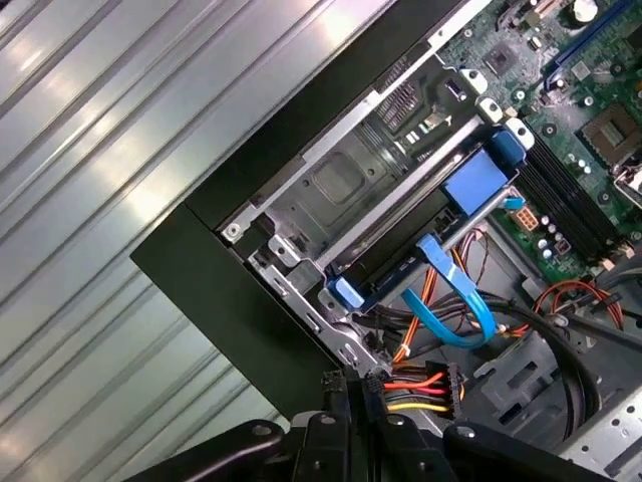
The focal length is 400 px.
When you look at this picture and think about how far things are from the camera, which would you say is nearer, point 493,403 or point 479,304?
Point 479,304.
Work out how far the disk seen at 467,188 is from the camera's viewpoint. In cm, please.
~19.4 cm.
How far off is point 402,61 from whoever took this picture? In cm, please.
~17.6 cm.
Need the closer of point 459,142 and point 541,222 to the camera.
Point 459,142.
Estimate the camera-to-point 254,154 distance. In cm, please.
~17.4 cm.
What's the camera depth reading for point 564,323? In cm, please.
~31.1 cm.
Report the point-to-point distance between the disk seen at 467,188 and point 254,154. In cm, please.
~10.4 cm.
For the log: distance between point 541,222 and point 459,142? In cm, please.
~17.6 cm.
